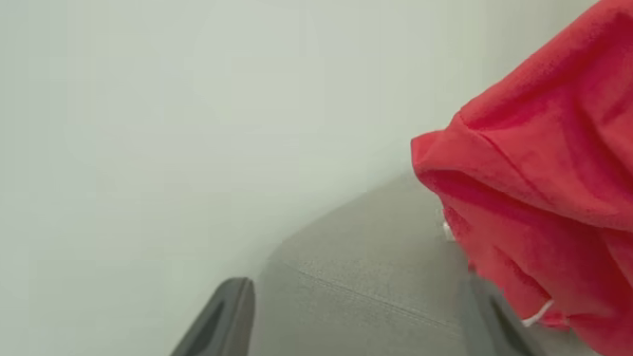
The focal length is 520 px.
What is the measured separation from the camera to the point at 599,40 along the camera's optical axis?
0.229 meters

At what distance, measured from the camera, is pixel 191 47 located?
0.596m

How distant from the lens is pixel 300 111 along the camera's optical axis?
29.28 inches

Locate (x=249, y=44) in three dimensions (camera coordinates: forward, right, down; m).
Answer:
(0.654, -0.080, -0.160)

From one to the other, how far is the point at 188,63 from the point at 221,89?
0.053 meters

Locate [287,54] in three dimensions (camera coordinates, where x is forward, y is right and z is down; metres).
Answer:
(0.706, -0.036, -0.162)

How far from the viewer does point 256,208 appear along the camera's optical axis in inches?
28.26

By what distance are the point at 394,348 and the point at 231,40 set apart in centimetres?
39.7

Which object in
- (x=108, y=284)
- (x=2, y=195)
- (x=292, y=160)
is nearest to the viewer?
(x=2, y=195)

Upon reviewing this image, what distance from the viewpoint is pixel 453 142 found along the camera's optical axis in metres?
0.261

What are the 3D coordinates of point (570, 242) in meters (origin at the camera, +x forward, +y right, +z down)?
(0.268, 0.138, 0.035)

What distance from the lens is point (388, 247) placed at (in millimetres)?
575

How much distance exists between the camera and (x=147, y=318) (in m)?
0.623

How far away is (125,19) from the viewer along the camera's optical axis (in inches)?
20.91

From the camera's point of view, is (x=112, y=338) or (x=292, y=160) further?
(x=292, y=160)

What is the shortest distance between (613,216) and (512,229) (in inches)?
2.35

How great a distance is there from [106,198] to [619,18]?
49.2 centimetres

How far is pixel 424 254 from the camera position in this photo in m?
0.551

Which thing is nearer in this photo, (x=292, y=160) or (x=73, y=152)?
(x=73, y=152)

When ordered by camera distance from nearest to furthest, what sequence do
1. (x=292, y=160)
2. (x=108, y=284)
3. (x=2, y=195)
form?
1. (x=2, y=195)
2. (x=108, y=284)
3. (x=292, y=160)

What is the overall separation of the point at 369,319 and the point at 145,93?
1.080ft

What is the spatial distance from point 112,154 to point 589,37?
0.461m

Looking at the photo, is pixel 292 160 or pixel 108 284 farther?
pixel 292 160
